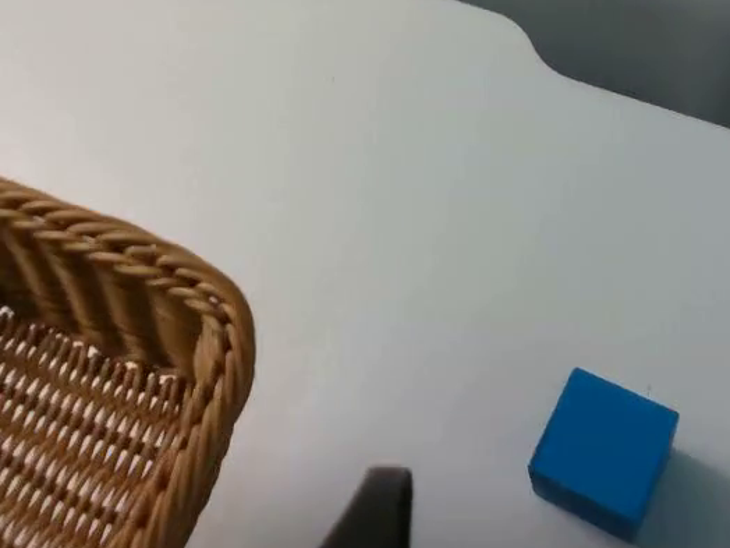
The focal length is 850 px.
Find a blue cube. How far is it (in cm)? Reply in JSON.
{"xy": [602, 452], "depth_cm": 36.0}
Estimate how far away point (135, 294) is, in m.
0.329
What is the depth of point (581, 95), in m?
0.505
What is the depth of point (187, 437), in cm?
27.2
